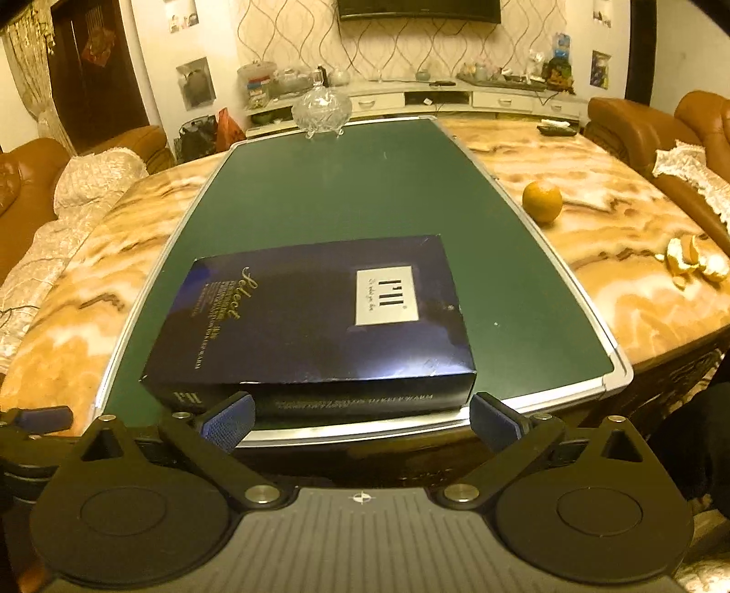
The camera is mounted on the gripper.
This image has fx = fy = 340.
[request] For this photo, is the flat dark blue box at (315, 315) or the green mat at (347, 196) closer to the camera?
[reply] The flat dark blue box is the nearer one.
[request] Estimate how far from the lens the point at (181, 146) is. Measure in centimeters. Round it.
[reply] It's 186 cm away.
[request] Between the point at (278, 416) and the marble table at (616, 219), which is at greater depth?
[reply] The marble table at (616, 219) is the more distant one.
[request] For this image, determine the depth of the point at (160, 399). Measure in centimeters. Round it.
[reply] 26 cm or so.
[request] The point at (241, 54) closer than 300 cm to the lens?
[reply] yes
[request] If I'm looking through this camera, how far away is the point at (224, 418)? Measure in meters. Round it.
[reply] Maybe 0.10 m.
